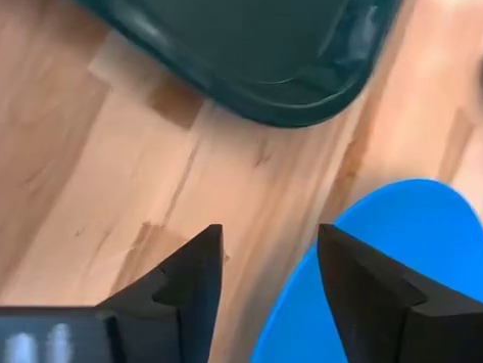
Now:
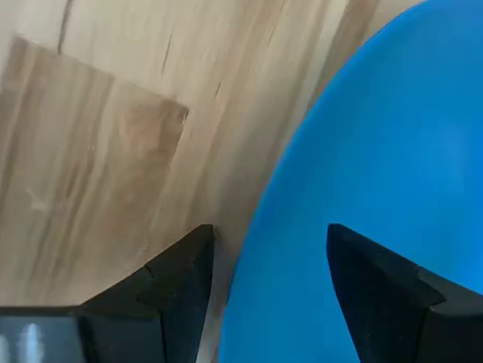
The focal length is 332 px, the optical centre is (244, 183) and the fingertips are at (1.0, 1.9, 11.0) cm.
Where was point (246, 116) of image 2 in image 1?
[264, 258]
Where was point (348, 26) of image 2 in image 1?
[333, 198]
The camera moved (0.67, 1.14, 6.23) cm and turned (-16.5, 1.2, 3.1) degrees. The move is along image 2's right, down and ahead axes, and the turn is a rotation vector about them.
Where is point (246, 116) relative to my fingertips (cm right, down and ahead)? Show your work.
Match in image 1: (264, 258)
Lens distortion: small
Without the rotation = (264, 258) rotated by (16.5, -1.2, -3.1) degrees = (258, 160)
Shift in y = 160 − 116 = 44 px
Pixels from centre = 160 − 183 = -23 px
Depth = (focal length × move down − pixels from centre × move ahead) / shift = (332 × 1.14 − (-23) × 6.23) / 44 = (378.48 − (-143.29)) / 44 = 521.77 / 44 = 11.9 cm
Right of the camera = (x − centre x) × depth / focal length = (246 − 244) × 11.9 / 332 = 0.1 cm
Down from the camera = (y − centre y) × depth / focal length = (116 − 183) × 11.9 / 332 = -2.4 cm
From the fingertips = (right, down, depth) − fingertips = (0.1, -2.4, 11.9) − (1.0, 1.9, 11.0) = (-0.9, -4.3, 0.9) cm
Between the fingers? no
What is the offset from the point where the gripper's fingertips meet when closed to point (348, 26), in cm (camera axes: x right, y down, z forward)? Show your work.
Match in image 1: (333, 198)
Lens distortion: small
Without the rotation = (333, 198) rotated by (16.5, -1.2, -3.1) degrees = (326, 96)
Shift in y = 96 − 26 = 70 px
Pixels from centre = 96 − 183 = -87 px
Depth = (focal length × move down − pixels from centre × move ahead) / shift = (332 × 1.14 − (-87) × 6.23) / 70 = (378.48 − (-542.01)) / 70 = 920.49 / 70 = 13.1 cm
Right of the camera = (x − centre x) × depth / focal length = (348 − 244) × 13.1 / 332 = 4.1 cm
Down from the camera = (y − centre y) × depth / focal length = (26 − 183) × 13.1 / 332 = -6.2 cm
From the fingertips = (right, down, depth) − fingertips = (4.1, -6.2, 13.1) − (1.0, 1.9, 11.0) = (3.1, -8.1, 2.1) cm
Between the fingers? no
